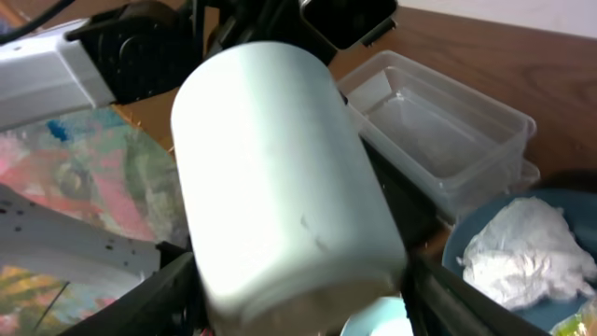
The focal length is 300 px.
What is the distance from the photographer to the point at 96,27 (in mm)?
200

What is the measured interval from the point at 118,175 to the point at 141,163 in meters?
0.071

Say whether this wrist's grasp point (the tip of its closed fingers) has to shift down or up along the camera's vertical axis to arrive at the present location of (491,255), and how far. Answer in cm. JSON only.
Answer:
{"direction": "down", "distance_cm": 6.4}

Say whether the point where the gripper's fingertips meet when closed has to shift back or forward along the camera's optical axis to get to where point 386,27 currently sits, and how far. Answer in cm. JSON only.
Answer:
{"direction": "forward", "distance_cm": 8.2}

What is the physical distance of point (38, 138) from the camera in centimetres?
76.0

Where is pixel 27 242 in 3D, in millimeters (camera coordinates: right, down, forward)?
(-270, 76, 301)

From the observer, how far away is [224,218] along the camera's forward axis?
0.081 metres

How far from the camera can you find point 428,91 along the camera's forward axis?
20.12 inches

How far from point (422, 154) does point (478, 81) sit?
0.186 meters

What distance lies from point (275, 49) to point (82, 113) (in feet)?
2.838

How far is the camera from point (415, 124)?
54.4cm

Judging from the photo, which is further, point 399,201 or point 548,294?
point 399,201

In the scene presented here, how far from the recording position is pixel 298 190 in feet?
0.261

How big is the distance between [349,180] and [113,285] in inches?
15.12

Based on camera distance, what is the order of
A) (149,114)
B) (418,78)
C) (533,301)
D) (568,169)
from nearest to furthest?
(533,301) → (568,169) → (418,78) → (149,114)

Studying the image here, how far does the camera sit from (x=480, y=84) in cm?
53.4

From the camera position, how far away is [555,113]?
43.2cm

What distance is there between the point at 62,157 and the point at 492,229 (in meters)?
0.971

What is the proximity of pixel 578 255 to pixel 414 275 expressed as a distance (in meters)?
0.339

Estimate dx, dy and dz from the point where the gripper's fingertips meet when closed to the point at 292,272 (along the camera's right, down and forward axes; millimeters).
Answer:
(-1, -10, -24)

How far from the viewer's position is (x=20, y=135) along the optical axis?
744 millimetres

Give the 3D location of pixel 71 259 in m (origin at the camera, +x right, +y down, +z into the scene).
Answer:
(-0.245, 0.102, 0.327)

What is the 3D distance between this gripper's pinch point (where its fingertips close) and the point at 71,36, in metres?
0.223

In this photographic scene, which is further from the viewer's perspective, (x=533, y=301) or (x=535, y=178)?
(x=535, y=178)

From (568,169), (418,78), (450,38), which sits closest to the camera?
(568,169)

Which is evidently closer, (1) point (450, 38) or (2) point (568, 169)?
(2) point (568, 169)

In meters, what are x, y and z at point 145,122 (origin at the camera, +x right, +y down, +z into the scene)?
(-0.409, -0.119, 0.819)
